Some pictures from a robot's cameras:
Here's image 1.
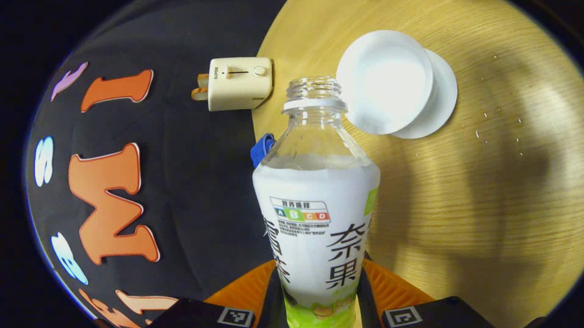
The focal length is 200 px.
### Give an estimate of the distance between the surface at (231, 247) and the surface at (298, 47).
Around 59.8 cm

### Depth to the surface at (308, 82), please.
Around 7.9 cm

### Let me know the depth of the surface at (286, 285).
Around 9.1 cm

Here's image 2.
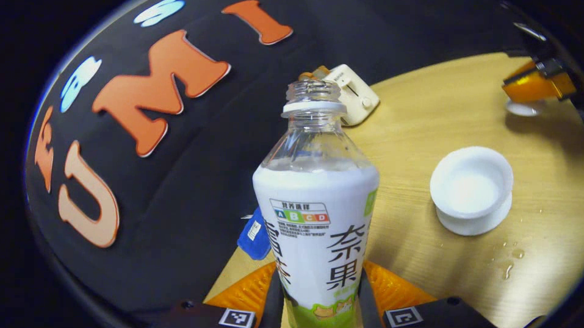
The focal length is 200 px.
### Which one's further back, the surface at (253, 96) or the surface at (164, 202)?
The surface at (253, 96)

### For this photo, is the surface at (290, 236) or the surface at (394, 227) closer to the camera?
The surface at (290, 236)

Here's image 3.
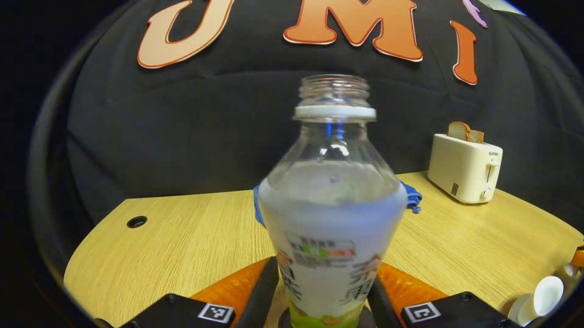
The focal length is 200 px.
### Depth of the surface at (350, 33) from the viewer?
Around 16.5 cm

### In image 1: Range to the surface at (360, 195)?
Around 7.0 cm

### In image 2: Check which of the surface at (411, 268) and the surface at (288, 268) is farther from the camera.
The surface at (411, 268)

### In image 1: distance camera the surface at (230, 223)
Around 50.4 cm

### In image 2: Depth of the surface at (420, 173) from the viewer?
Around 22.5 cm

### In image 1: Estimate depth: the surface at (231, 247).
Around 48.4 cm

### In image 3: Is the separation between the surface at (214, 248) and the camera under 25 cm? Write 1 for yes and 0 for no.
1

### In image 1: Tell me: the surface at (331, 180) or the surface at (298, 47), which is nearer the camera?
The surface at (331, 180)

